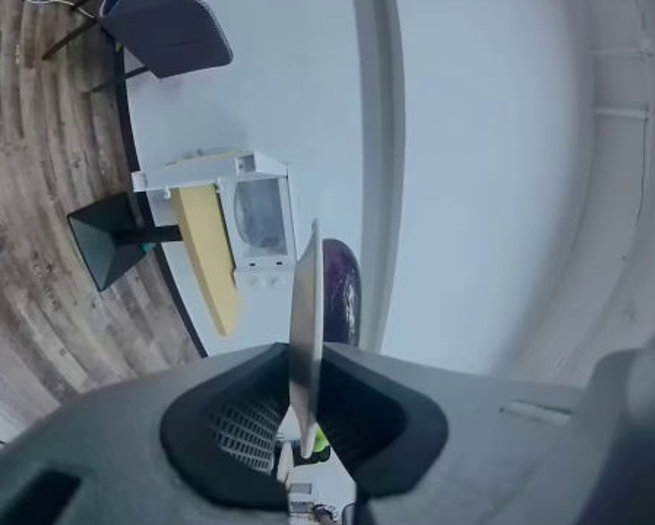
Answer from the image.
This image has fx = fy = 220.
> the camera and the point at (442, 224) less than 260 centimetres apart? Reply YES or NO.
YES
> Guess how far the point at (338, 139) is from the lens.
About 98.6 centimetres.
> Which is closest to the camera between the point at (401, 144) and the point at (418, 256)?
Going with the point at (401, 144).
> What's nearer the camera in this picture, the point at (123, 369) or the point at (205, 290)?
The point at (205, 290) is closest.
> how far is it the point at (205, 290) to the point at (363, 244)
~90.8 centimetres
> Report the depth value at the point at (363, 244).
Approximately 129.0 centimetres.
